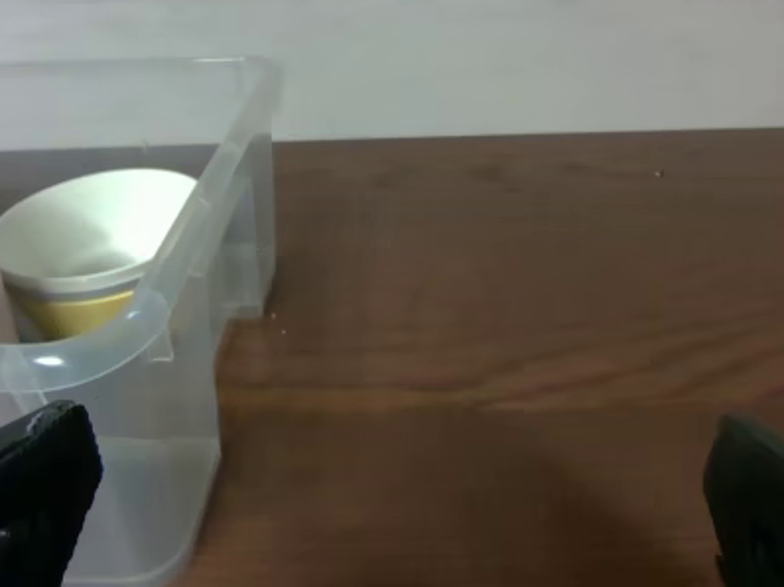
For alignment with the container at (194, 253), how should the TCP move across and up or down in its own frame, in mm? left: 67 millimetres, down: 24 millimetres
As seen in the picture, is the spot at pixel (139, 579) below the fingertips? yes
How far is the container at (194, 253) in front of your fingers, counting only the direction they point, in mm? approx. 118 millimetres
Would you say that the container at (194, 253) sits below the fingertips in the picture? no
